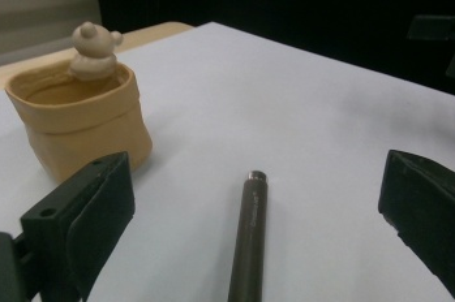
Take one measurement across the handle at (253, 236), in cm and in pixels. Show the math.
True span: about 1.8 cm
Opposite edges: (236, 235), (264, 237)
Span in pixels = sqrt((264 - 236)^2 + (237 - 235)^2) = 28 px
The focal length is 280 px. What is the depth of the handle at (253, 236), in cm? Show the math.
Depth = focal length * true span / span in pixels = 280 * 1.8 / 28 = 18.0 cm
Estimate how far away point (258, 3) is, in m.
1.129
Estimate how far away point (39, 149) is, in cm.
18.3
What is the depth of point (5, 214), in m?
0.188
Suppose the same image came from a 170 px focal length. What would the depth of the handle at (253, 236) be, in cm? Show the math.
Depth = focal length * true span / span in pixels = 170 * 1.8 / 28 = 10.9 cm
